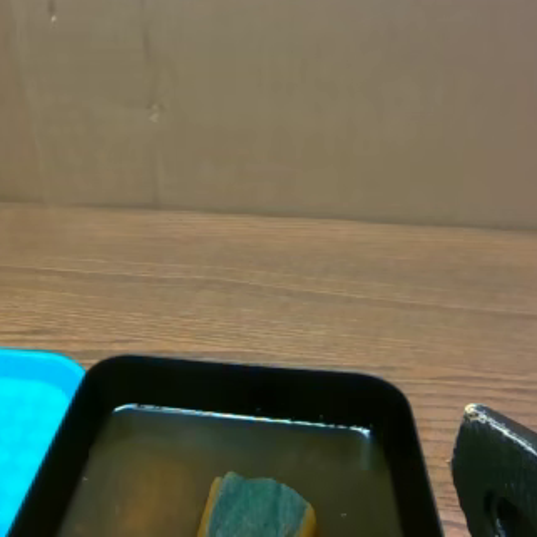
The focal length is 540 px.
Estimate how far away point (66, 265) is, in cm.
52.5
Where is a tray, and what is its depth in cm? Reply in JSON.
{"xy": [174, 420], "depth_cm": 34.0}
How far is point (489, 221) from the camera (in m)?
0.572
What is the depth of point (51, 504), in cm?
27.1
